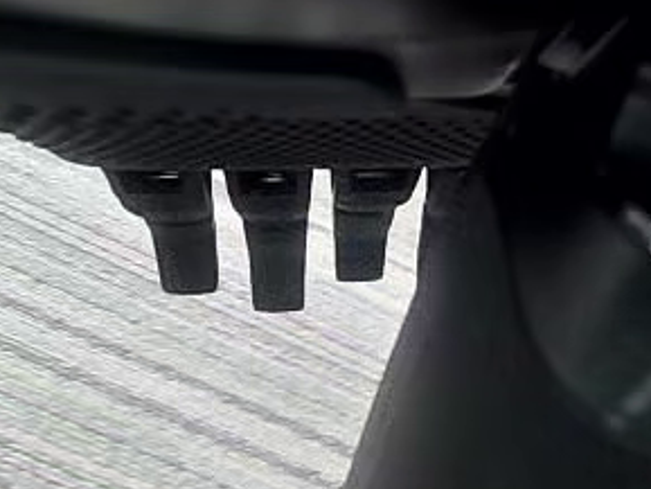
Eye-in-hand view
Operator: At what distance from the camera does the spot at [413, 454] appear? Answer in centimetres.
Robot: 6.8
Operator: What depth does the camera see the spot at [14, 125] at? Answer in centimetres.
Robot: 7.6
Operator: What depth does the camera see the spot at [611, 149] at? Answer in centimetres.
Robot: 5.8
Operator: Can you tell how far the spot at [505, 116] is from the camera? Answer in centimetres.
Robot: 6.6
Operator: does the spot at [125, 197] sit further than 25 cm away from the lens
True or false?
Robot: false
